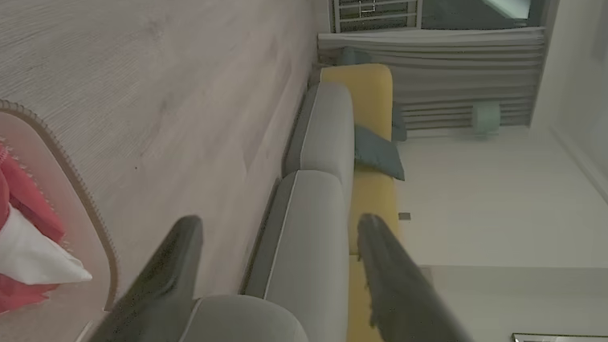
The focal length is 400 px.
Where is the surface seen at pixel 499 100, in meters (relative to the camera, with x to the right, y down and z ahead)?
(2.114, -0.767, 4.333)

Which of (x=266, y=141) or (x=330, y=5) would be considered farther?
(x=330, y=5)

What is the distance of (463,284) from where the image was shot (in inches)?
114.50

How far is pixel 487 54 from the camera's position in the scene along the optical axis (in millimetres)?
4099

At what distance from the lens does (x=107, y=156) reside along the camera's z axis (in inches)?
28.86

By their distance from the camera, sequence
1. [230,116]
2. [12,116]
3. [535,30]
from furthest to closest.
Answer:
[535,30] → [230,116] → [12,116]

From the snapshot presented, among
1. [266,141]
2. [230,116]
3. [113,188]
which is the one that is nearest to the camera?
[113,188]

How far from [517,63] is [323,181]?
3197 millimetres

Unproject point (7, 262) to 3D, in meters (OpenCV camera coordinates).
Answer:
(-0.292, 0.091, 0.367)

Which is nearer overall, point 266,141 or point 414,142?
point 266,141

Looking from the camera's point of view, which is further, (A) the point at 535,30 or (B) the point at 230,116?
(A) the point at 535,30

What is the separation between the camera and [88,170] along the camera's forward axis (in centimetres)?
68.0

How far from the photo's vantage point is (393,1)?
426.5 centimetres

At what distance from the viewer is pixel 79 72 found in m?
0.665

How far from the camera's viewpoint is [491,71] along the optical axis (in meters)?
4.185

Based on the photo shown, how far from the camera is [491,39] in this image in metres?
4.024

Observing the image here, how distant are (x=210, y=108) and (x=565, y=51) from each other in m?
4.164

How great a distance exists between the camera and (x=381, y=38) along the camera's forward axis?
4.158 m

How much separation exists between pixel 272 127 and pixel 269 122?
7.0cm

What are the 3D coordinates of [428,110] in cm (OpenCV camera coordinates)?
(139.0, -68.6, 448.0)

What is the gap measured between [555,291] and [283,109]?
2.370 metres

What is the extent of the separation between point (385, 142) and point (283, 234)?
196.2 centimetres

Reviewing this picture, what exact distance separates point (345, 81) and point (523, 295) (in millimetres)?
2170
